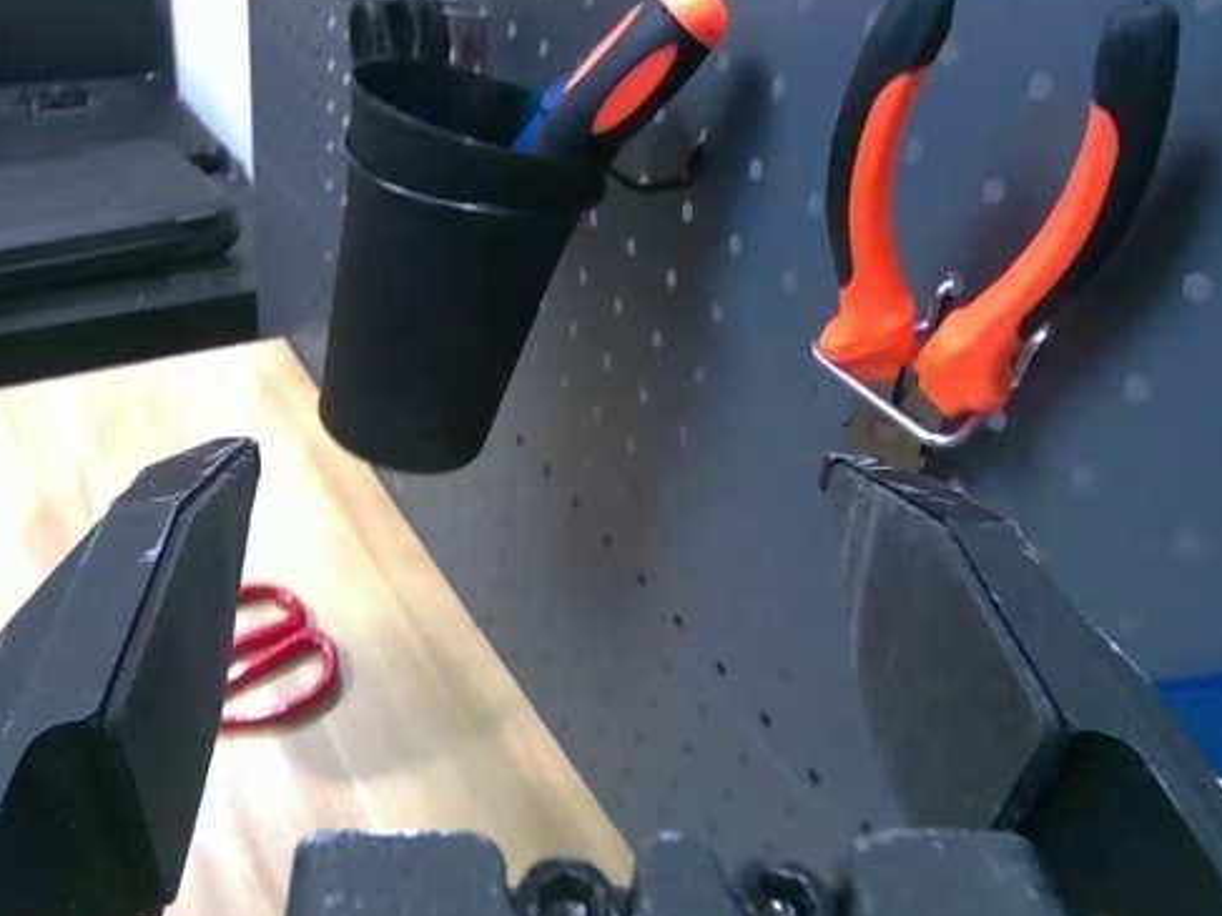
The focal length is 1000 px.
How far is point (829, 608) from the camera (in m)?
0.307
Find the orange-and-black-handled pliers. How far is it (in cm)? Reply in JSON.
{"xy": [964, 357], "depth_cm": 22.0}
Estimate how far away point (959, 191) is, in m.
0.242
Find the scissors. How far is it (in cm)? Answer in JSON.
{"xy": [272, 646], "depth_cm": 52.4}
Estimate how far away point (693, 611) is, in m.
0.370
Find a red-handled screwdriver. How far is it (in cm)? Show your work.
Pixel: (663, 38)
Opposite edges: (597, 48), (657, 109)
Size in pixels = √((657 − 597)² + (109 − 48)²) = 86 px
Real size ≈ 2.4 cm
Depth = focal length × real size / size in pixels = 1000 × 2.4 / 86 = 27.9 cm
